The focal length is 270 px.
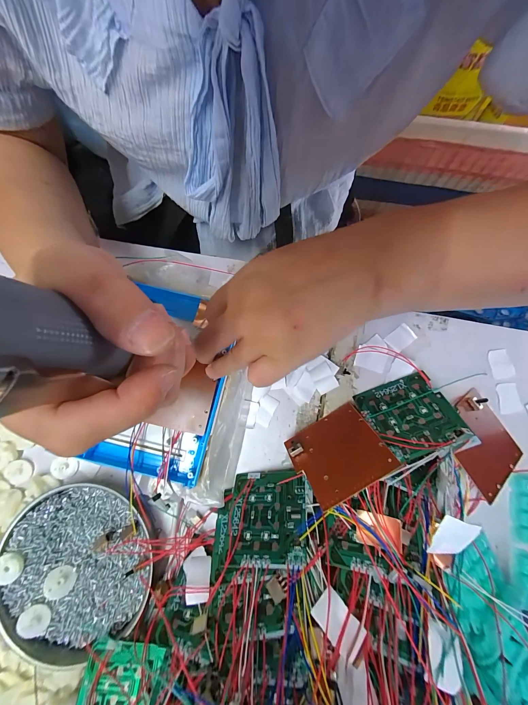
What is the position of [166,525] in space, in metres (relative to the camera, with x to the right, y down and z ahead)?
(-0.091, 0.162, 0.250)

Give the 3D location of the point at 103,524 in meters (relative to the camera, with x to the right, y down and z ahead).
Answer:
(-0.151, 0.162, 0.251)

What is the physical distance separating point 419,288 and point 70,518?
34.6 cm

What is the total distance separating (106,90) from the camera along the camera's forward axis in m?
0.182

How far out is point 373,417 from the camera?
0.244m

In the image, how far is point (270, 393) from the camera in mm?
276

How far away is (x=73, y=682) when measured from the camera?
22.7 cm

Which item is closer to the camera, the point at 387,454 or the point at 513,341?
the point at 387,454

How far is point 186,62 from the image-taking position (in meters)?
0.162

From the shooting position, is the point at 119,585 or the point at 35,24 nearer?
the point at 35,24

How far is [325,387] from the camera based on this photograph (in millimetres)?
260

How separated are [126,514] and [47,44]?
36.2cm

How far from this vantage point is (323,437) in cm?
24.1

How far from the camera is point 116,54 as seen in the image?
162 mm

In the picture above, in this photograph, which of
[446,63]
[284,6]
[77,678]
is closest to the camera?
[284,6]

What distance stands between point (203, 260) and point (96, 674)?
14.58 inches

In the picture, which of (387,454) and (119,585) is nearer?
(387,454)

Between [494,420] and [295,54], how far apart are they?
0.334 m

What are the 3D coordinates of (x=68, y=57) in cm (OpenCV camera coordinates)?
(-13.0, -19.6, 17.7)

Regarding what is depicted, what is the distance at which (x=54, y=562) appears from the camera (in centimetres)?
24.0

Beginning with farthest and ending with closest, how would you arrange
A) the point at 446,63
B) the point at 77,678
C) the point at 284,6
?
1. the point at 77,678
2. the point at 446,63
3. the point at 284,6

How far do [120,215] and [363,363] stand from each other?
0.371 metres

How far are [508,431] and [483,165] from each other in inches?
32.20
